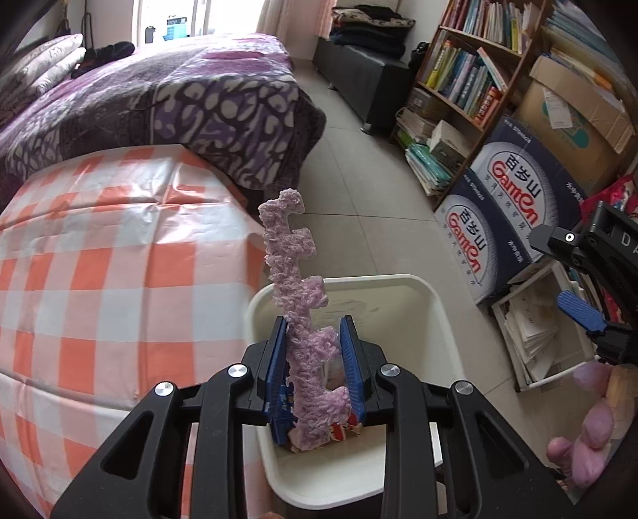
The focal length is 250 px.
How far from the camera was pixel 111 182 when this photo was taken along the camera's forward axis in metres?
0.259

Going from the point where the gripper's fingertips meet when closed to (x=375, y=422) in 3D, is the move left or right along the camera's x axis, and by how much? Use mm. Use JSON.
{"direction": "right", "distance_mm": 19}

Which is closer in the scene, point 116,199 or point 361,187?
point 116,199

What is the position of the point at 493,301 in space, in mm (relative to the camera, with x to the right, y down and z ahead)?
(564, 115, 616)

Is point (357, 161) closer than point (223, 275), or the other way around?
point (223, 275)

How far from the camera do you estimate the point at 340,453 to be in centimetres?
30.4

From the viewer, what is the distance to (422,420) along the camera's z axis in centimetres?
5.3

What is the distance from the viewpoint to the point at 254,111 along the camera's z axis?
359 mm

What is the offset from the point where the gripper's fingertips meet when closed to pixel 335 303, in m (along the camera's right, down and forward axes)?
(0.025, 0.012, 0.158)

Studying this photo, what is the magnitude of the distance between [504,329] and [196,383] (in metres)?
0.761

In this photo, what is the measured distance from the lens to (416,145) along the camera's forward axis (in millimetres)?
806

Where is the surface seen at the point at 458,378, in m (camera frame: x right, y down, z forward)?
(0.162, 0.128, 0.220)

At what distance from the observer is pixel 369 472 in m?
0.206

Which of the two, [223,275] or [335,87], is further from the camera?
[335,87]

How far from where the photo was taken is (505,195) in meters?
0.506

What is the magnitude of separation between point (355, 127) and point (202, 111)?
93.6 cm

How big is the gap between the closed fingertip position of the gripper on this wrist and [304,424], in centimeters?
5.2

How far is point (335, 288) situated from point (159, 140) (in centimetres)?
41.4

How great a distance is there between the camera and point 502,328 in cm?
55.1

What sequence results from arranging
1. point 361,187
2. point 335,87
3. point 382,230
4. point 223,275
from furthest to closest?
1. point 335,87
2. point 361,187
3. point 382,230
4. point 223,275

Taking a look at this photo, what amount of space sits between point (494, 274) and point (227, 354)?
2.252ft

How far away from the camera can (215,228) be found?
26.4 cm

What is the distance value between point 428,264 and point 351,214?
27.4cm

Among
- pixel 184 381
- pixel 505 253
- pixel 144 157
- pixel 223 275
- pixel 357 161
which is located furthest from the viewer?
pixel 357 161

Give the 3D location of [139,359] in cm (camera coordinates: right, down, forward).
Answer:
(-15.6, 8.5, 16.7)

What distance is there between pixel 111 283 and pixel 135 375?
0.103 m

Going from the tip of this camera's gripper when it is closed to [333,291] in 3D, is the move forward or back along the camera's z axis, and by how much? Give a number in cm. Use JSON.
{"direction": "forward", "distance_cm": 13.1}
